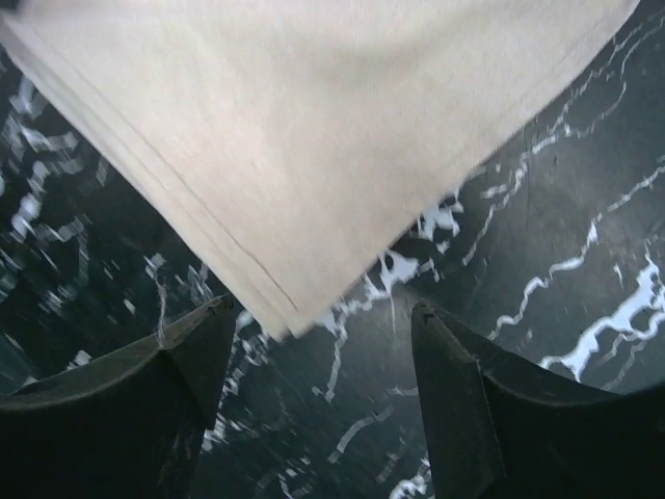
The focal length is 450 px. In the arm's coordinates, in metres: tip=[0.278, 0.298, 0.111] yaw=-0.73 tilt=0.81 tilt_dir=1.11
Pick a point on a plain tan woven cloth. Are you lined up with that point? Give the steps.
Plain tan woven cloth: pixel (291, 116)
Going straight down, the gripper lands at: (371, 271)
Error right in the image ≈ -0.042 m
Error up in the image ≈ 0.080 m
Image right, in the arm's axes = (cos(yaw), sin(yaw)) = (cos(-0.73), sin(-0.73)) = (0.745, -0.667)
Image up, in the arm's axes = (-sin(yaw), cos(yaw)) = (0.667, 0.745)
Move = error right · image right + error up · image up = -0.042 · (0.745, -0.667) + 0.080 · (0.667, 0.745) = (0.022, 0.088) m
New position = tip + move = (0.278, 0.298) + (0.022, 0.088) = (0.300, 0.386) m
Distance to move = √(0.022² + 0.088²) = 0.091 m
Lined up (within 0.02 m)? 0.091 ≥ 0.02, so no
